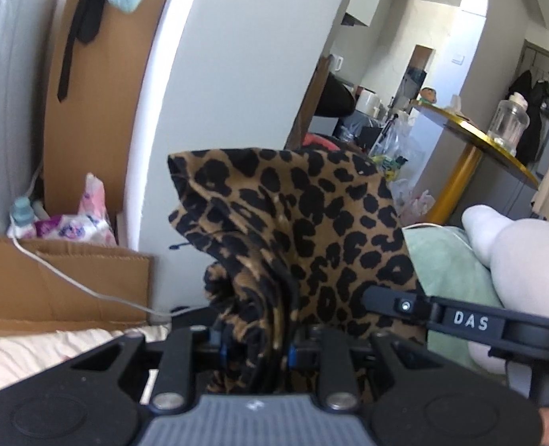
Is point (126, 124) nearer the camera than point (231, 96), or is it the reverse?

point (231, 96)

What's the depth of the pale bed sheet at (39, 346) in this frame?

16.0 in

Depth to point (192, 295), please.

24.6 in

